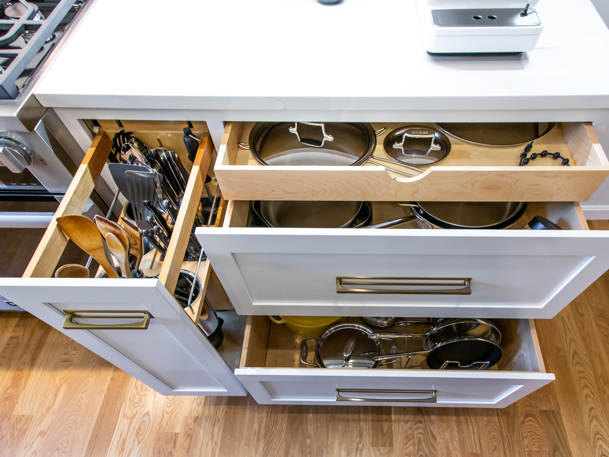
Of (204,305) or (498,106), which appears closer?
(498,106)

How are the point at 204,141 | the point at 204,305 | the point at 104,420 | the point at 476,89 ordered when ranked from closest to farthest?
the point at 476,89, the point at 204,141, the point at 204,305, the point at 104,420

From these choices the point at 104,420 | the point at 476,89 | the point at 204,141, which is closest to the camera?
the point at 476,89

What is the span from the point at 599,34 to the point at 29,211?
1.28 meters

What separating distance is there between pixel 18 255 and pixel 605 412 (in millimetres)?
1725

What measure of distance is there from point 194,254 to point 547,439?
112 cm

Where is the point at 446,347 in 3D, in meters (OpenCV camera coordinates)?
(0.35, 0.30, 0.99)

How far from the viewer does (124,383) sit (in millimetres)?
1311

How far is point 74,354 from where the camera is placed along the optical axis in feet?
4.53

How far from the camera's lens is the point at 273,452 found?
1170mm

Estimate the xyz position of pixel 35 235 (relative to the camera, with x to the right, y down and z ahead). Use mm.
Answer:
(-683, 18, 1047)

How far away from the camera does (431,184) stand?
71 cm

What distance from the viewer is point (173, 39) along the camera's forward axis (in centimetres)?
84

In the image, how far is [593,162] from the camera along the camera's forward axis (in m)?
0.69

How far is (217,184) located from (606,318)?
1.36 meters

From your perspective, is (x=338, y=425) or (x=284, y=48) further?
(x=338, y=425)

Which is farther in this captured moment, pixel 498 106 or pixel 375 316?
pixel 375 316

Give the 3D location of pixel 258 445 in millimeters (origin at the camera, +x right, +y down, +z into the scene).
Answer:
(-135, 635, 1185)

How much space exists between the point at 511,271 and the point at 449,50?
420mm

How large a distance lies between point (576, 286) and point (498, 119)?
0.35 meters

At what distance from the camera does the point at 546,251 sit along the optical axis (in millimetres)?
646

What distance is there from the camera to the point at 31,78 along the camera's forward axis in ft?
2.56

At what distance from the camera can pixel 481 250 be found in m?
0.65
